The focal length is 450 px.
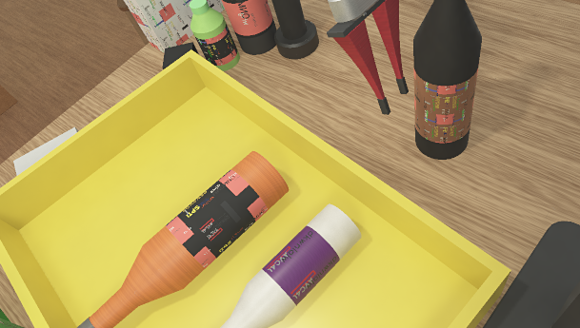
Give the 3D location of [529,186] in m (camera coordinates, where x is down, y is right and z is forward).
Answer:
(0.030, 0.315, 0.576)

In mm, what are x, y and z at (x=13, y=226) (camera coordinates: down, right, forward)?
(96, -421, 728)

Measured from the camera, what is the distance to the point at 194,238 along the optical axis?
56.8 cm

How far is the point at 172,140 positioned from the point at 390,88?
372 millimetres

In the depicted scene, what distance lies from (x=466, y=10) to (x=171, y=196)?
19.11 inches

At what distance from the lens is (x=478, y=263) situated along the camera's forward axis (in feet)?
1.54

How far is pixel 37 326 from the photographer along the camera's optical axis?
1.795 feet

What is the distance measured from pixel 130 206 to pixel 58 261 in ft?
0.40

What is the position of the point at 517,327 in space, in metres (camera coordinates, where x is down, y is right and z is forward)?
(0.178, 0.248, 0.478)

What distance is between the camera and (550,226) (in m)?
0.53

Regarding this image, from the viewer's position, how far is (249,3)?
2.515ft

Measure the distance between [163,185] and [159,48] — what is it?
13.37 inches

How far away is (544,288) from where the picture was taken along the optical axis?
0.49 meters

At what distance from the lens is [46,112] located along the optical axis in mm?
2416

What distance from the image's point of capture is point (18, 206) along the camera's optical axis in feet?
2.35

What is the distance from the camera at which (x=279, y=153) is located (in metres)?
0.70

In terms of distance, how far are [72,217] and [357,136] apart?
457mm
